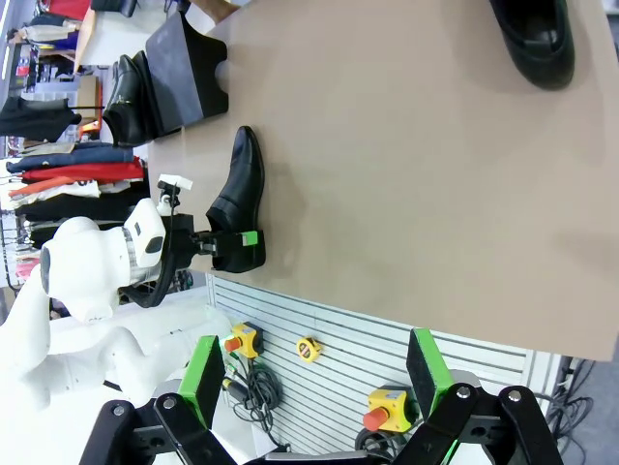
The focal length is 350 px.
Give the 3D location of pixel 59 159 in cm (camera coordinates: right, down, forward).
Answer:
(-130.5, -41.6, 145.2)

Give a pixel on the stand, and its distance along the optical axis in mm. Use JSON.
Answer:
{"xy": [178, 74], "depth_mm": 658}

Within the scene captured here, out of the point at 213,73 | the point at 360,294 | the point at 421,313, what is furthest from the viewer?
the point at 213,73

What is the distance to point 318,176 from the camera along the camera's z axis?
545 mm

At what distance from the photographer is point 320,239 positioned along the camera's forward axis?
561 millimetres

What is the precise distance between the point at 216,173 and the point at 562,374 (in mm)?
790

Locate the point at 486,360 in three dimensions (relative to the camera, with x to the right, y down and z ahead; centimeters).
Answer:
(29.6, 20.4, 51.9)

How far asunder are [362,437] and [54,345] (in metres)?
1.639

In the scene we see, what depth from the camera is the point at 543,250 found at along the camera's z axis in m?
0.324

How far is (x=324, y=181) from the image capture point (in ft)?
1.764

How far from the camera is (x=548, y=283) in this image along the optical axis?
0.323m

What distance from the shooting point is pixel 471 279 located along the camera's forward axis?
0.392 m

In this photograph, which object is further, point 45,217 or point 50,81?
point 50,81

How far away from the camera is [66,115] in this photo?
1564 mm

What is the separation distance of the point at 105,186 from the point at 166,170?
1058 millimetres

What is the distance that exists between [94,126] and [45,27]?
219.6cm

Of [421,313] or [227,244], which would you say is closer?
[421,313]

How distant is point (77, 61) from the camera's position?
2.952 metres
